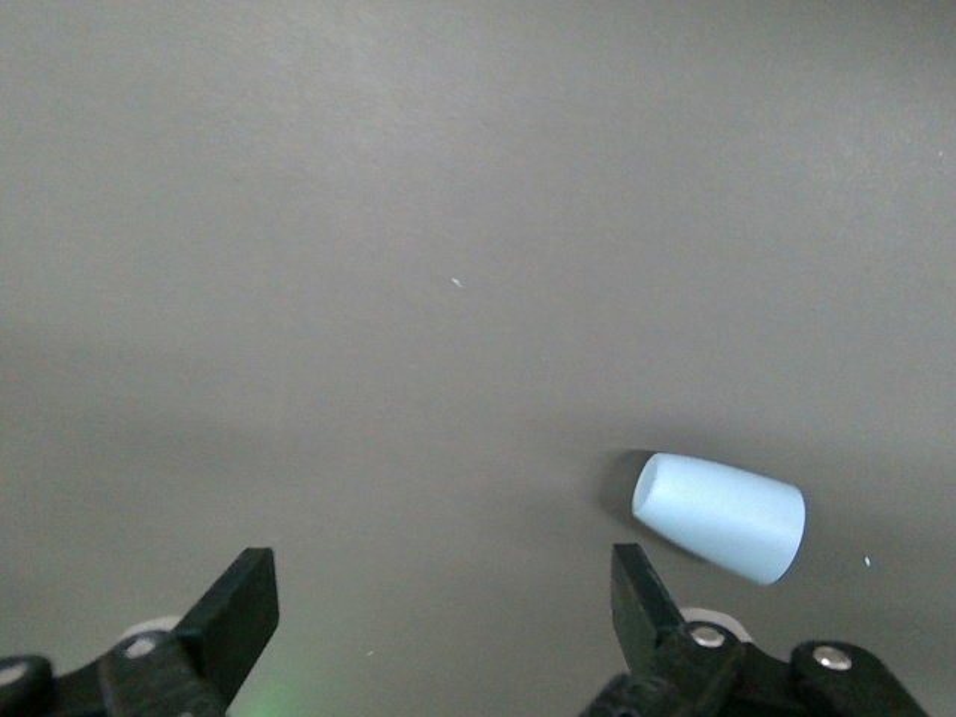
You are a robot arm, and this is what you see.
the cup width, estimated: 0.069 metres
